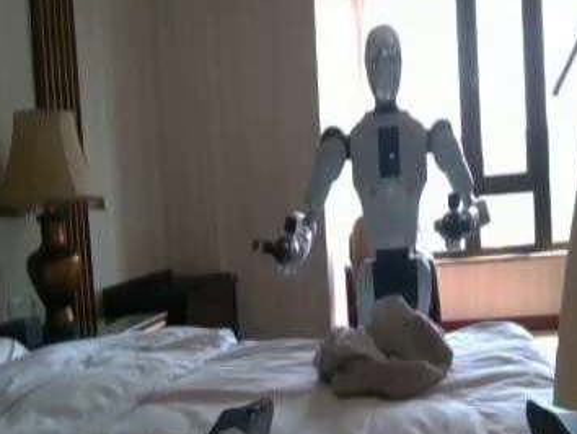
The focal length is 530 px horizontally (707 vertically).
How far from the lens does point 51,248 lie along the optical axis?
2.50 m

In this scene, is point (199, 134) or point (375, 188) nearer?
point (375, 188)

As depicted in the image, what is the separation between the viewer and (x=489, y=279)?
433.2 cm

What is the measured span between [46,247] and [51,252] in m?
0.03

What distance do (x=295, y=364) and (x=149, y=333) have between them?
22.63 inches

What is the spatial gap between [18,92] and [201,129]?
4.584 feet

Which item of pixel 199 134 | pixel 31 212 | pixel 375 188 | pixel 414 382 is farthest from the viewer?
pixel 199 134

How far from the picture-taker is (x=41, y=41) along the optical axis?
285.6cm

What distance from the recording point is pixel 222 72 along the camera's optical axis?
3943mm

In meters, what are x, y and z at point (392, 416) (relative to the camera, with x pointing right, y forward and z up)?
(0.207, 1.028, -0.298)

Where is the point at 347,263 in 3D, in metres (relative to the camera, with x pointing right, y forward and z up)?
(0.450, 3.920, -0.258)

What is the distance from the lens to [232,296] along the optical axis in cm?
373.6

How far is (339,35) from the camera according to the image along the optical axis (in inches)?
176.73

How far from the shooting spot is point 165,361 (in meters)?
1.60

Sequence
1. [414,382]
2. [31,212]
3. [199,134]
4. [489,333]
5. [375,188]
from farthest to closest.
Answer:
1. [199,134]
2. [31,212]
3. [375,188]
4. [489,333]
5. [414,382]

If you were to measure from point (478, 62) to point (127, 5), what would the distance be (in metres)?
2.90

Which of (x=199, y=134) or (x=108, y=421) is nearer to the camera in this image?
(x=108, y=421)

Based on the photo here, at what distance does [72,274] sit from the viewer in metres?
2.51

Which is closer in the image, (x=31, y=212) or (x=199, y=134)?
(x=31, y=212)

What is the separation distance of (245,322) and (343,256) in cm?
81.9

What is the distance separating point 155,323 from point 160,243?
130.2 cm

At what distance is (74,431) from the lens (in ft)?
3.92

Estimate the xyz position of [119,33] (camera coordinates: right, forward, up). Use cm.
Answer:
(-106.2, 362.3, 88.1)
